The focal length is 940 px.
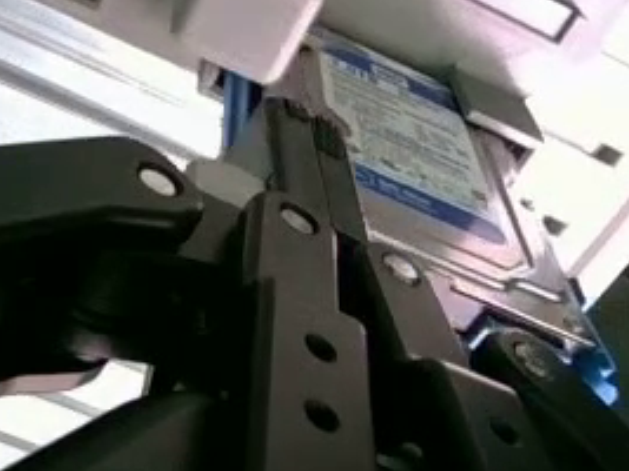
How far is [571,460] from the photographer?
0.111 metres

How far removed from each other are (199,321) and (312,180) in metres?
0.038

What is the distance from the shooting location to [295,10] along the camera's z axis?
8.45 inches

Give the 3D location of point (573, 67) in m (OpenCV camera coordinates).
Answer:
(0.102, -0.067, 0.378)

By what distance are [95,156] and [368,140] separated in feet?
0.605

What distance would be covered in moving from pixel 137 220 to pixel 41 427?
0.406 m

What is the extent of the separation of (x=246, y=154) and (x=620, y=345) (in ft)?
4.772

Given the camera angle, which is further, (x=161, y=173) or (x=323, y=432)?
(x=161, y=173)

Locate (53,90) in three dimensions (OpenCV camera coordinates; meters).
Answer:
(-0.108, -0.060, 0.377)

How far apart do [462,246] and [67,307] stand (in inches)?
6.80

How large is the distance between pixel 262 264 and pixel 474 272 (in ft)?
0.520

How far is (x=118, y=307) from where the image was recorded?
0.359ft

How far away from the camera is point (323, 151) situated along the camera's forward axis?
0.508 feet

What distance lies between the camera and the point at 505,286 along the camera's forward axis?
259 millimetres

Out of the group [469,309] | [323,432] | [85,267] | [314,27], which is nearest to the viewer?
[323,432]

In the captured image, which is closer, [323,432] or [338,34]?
[323,432]

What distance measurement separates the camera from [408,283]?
0.127m

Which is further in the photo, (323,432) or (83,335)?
(83,335)

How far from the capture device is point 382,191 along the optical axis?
0.872 feet

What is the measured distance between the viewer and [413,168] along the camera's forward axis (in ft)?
0.954

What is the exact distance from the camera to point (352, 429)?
86 mm

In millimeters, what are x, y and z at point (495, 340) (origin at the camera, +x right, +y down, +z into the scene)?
(23, 13, 123)

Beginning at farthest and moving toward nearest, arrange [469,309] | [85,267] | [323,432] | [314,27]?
[314,27], [469,309], [85,267], [323,432]
